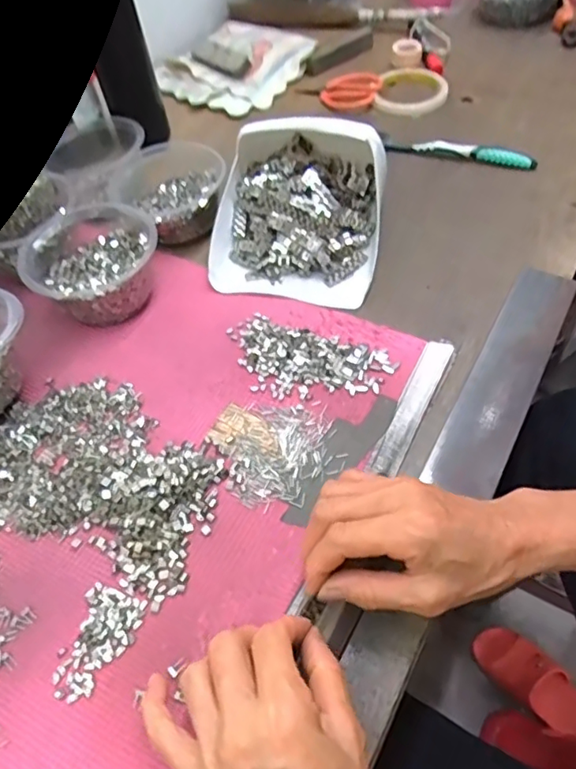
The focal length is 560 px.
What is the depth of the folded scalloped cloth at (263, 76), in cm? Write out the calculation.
Opposite edges: (155, 73), (316, 40)
Physical size ≈ 22.5 cm
Apparent size = sqrt((316 - 155)^2 + (73 - 40)^2) = 164 px
Distance from the camera = focal length * physical size / apparent size = 560 * 22.5 / 164 = 76.8 cm
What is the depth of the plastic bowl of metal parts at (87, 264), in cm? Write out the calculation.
Opposite edges: (16, 268), (153, 268)
Physical size ≈ 12.5 cm
Apparent size = 153 - 16 = 137 px
Distance from the camera = focal length * physical size / apparent size = 560 * 12.5 / 137 = 51.1 cm
